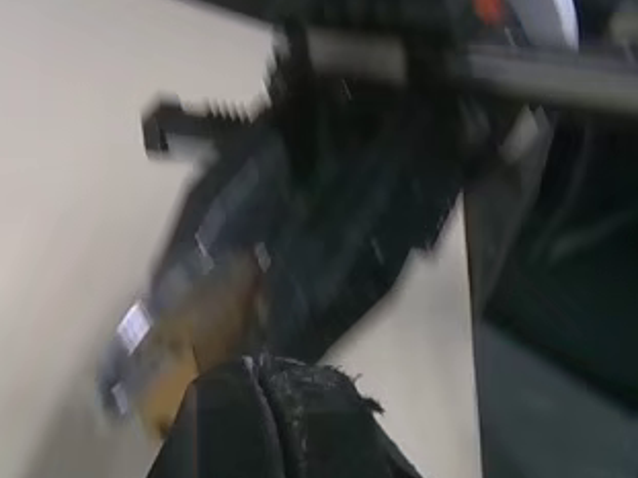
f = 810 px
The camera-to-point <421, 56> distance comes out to 15.0 cm.
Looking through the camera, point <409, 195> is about 14.3 cm away.
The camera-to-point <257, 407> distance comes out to 7.7 cm.
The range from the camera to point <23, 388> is 22.0 cm.
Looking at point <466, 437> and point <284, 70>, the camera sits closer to point <284, 70>.
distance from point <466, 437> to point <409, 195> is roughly 16.0 cm
